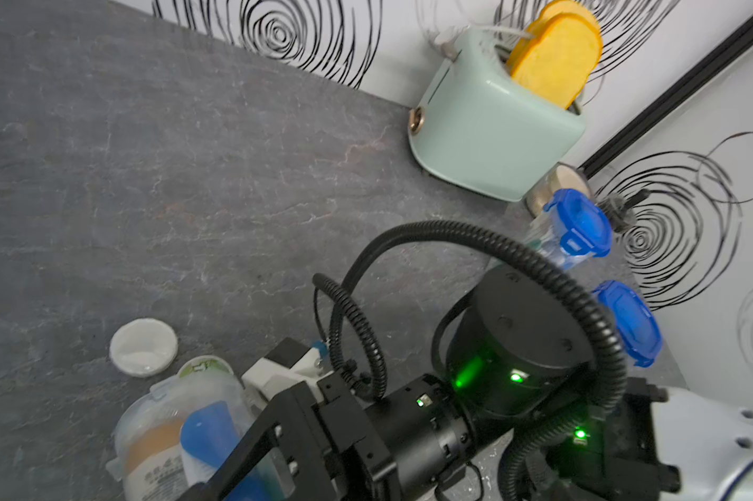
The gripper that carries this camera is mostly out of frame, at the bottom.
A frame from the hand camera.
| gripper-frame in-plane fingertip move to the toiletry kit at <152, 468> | left: 12.1 centimetres; down: 7.5 centimetres |
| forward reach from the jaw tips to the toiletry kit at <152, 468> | 6.8 centimetres |
